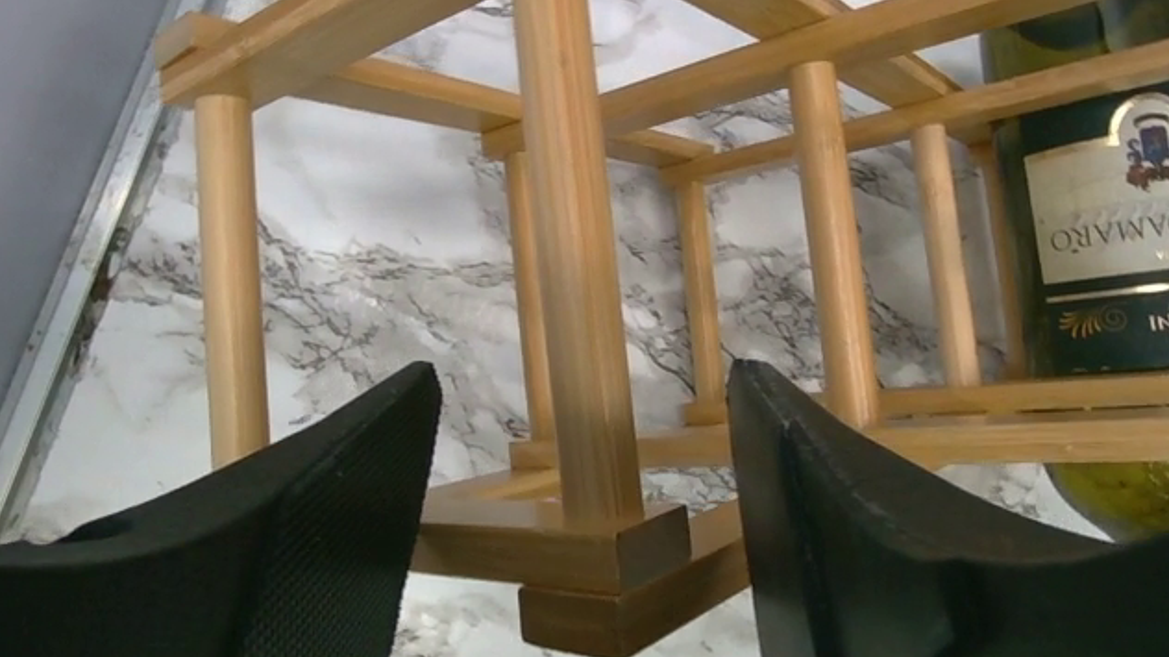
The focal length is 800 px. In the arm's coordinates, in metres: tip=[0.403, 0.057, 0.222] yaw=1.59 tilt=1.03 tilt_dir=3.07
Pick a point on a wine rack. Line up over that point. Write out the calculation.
Wine rack: at (622, 567)
Spot straight below the gripper: (582, 377)
Gap right in the picture ≈ 0.002 m
Gap up in the picture ≈ -0.028 m
Picture right, in the arm's axes = (cos(yaw), sin(yaw)) = (cos(1.59), sin(1.59)) = (-0.019, 1.000)
Picture up, in the arm's axes = (-sin(yaw), cos(yaw)) = (-1.000, -0.019)
Move = gap right × picture right + gap up × picture up = 0.002 × (-0.019, 1.000) + (-0.028) × (-1.000, -0.019) = (0.028, 0.003) m
Goal = tip + move = (0.403, 0.057) + (0.028, 0.003) = (0.431, 0.060) m
Length of the move = √(0.028² + 0.003²) = 0.028 m
Lined up to begin with (within 0.02 m)? 0.028 ≥ 0.02, so no
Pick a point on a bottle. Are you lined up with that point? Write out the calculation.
Bottle: at (1112, 160)
Spot straight below the gripper: (582, 377)
Gap right in the picture ≈ 0.197 m
Gap up in the picture ≈ 0.079 m
Picture right, in the arm's axes = (cos(yaw), sin(yaw)) = (cos(1.59), sin(1.59)) = (-0.019, 1.000)
Picture up, in the arm's axes = (-sin(yaw), cos(yaw)) = (-1.000, -0.019)
Move = gap right × picture right + gap up × picture up = 0.197 × (-0.019, 1.000) + 0.079 × (-1.000, -0.019) = (-0.083, 0.195) m
Goal = tip + move = (0.403, 0.057) + (-0.083, 0.195) = (0.320, 0.252) m
Length of the move = √((-0.083)² + 0.195²) = 0.212 m
Lined up (within 0.02 m)? 0.212 ≥ 0.02, so no
